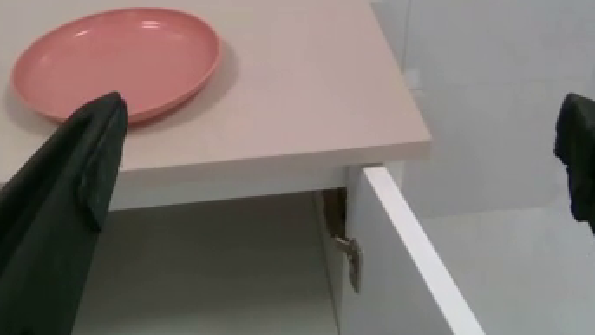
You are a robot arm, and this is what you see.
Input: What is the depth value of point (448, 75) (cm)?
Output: 115.1 centimeters
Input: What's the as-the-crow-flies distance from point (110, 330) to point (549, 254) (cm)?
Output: 92.4 centimeters
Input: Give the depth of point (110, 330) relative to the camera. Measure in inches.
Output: 27.7 inches
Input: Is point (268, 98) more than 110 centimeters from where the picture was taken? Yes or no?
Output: No
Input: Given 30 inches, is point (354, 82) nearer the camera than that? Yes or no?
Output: Yes
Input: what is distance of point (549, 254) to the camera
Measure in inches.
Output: 47.9 inches
